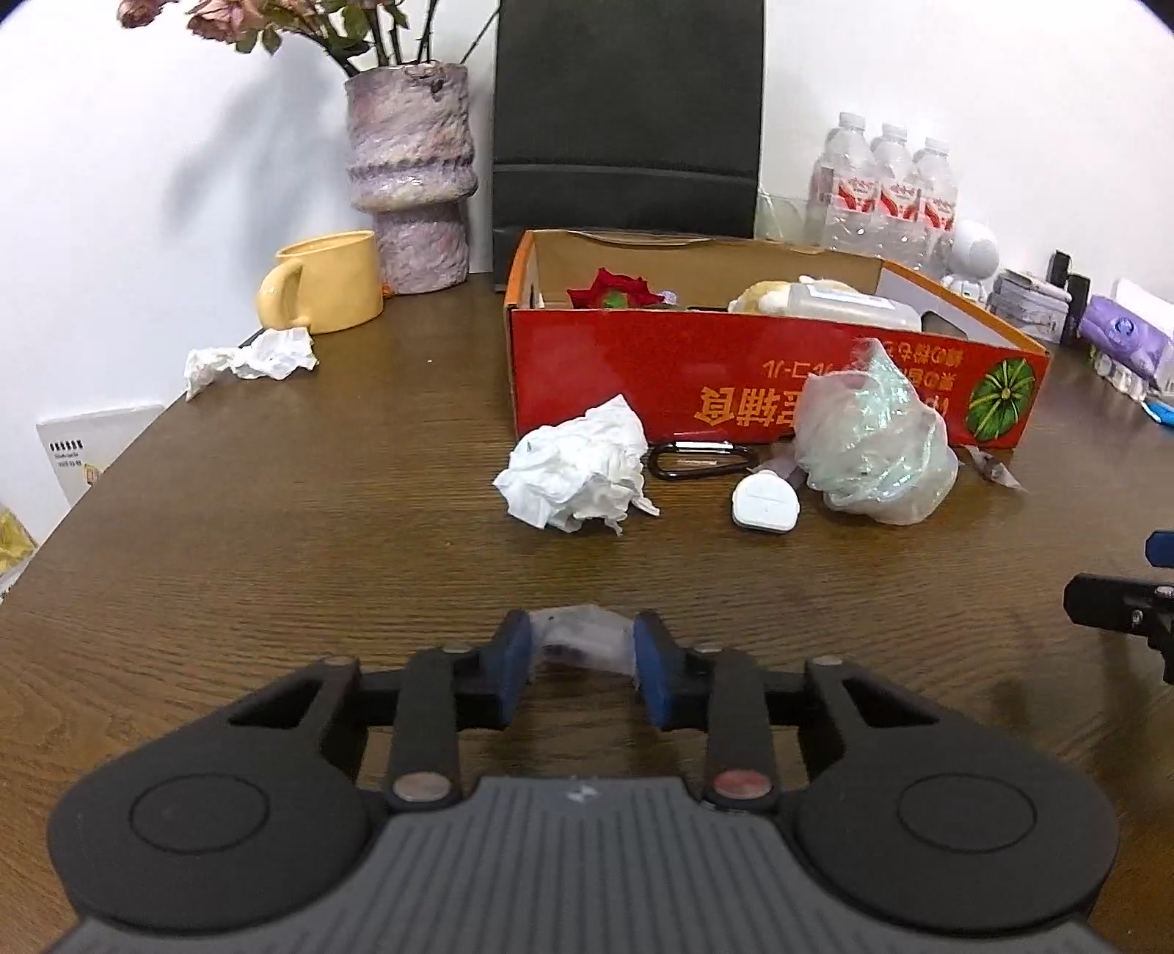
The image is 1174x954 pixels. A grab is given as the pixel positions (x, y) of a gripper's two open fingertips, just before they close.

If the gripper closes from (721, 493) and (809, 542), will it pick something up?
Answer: Yes

